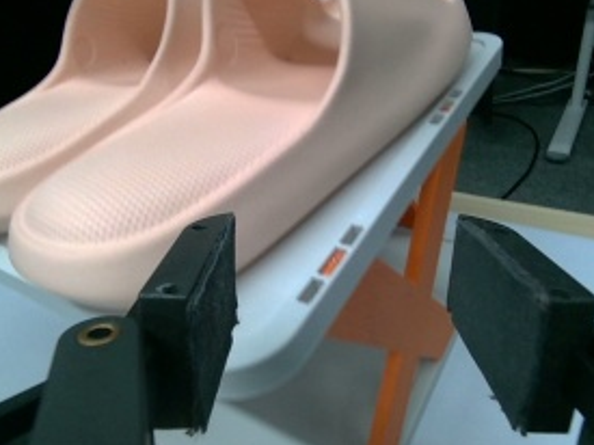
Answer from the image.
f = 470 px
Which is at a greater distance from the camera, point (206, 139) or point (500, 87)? point (500, 87)
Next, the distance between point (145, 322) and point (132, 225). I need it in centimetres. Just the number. 7
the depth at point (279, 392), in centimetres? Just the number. 31
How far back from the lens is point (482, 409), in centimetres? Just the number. 28
